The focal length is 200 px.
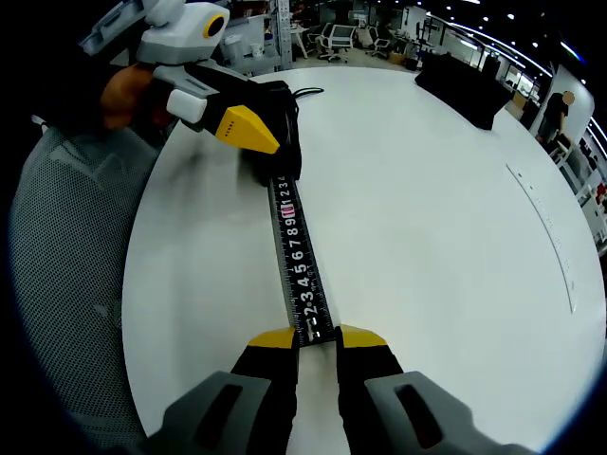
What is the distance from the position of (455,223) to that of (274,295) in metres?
0.18

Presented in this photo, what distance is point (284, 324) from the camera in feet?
0.42

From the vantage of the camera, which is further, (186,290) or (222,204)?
(222,204)

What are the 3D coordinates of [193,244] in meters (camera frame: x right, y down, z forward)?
(-0.107, 0.010, 0.162)

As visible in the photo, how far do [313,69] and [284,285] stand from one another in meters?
0.53

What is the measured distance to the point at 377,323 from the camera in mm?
126

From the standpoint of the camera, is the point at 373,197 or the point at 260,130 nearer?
the point at 260,130

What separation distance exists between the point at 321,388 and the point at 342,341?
0.05 m

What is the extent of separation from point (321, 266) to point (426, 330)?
96mm

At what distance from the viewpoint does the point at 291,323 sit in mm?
120

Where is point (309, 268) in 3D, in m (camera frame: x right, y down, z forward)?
(0.000, 0.024, 0.131)

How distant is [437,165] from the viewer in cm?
20.3

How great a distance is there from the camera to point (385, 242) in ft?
0.51

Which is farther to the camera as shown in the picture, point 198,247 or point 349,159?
point 349,159

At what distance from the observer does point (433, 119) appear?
0.27 meters

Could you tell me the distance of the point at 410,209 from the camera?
0.17 meters

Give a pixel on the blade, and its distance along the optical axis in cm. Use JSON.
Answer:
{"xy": [296, 257], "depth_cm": 13.5}

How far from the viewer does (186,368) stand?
108mm
